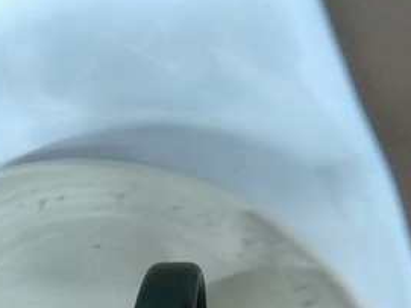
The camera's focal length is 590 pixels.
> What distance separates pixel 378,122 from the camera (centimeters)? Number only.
22.1
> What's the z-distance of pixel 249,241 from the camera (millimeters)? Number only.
232
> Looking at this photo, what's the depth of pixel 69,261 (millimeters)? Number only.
246
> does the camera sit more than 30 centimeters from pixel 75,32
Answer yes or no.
No
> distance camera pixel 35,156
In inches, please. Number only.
9.3
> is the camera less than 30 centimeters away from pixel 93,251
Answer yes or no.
Yes
